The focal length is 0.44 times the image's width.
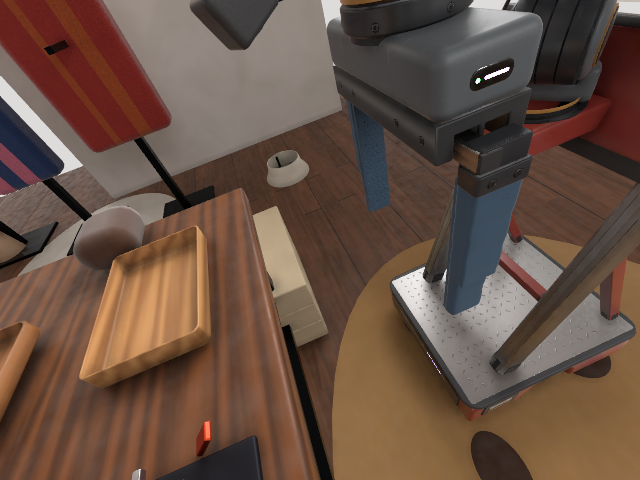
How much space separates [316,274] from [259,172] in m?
1.327

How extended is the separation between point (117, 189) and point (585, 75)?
3.391 metres

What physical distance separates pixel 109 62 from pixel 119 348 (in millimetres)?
1748

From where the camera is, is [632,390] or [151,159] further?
[151,159]

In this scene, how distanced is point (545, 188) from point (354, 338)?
136.5 centimetres

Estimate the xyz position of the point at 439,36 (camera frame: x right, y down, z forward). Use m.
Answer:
(0.047, -0.081, 0.117)

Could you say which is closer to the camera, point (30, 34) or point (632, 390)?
point (632, 390)

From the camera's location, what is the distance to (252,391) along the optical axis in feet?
1.541

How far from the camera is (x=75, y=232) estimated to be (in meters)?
2.622

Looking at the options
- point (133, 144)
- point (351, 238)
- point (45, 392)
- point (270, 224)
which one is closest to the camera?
point (45, 392)

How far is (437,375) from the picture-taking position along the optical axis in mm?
1064

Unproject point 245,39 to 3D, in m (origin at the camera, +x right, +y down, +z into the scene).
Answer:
(-0.029, -0.079, 0.117)

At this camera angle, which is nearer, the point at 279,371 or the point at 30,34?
the point at 279,371

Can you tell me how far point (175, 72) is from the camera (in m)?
2.438

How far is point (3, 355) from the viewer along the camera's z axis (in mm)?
621

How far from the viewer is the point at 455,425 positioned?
3.312ft

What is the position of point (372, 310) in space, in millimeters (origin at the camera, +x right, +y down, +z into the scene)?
(246, 330, 1386)

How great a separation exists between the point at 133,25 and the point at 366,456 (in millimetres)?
3019

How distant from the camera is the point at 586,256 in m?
0.601

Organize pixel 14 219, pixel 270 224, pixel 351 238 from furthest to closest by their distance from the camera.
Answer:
pixel 14 219
pixel 351 238
pixel 270 224

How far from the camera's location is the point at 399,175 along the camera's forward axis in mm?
2061

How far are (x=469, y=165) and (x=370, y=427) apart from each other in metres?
1.178

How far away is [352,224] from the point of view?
183.2 cm
